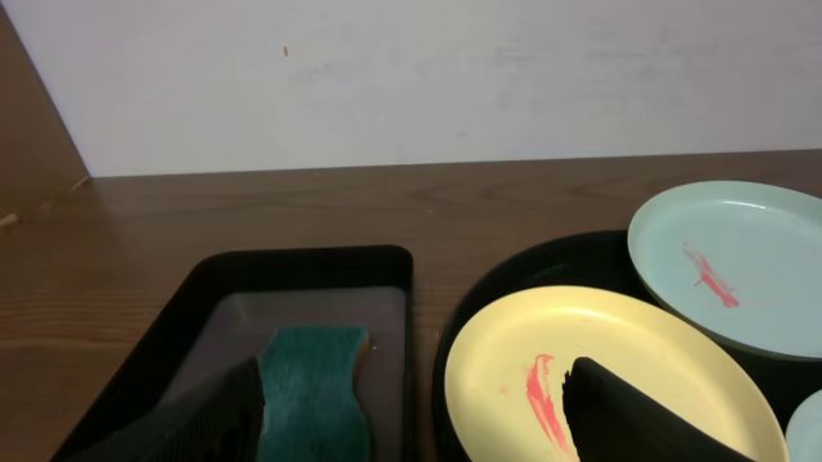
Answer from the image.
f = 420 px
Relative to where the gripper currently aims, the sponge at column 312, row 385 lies 62 mm left and 127 mm down.
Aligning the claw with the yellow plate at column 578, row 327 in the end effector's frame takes 125 mm right and 131 mm down.
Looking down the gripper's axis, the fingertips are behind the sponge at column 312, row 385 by 118 mm.
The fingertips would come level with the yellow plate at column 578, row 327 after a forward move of 180 mm.
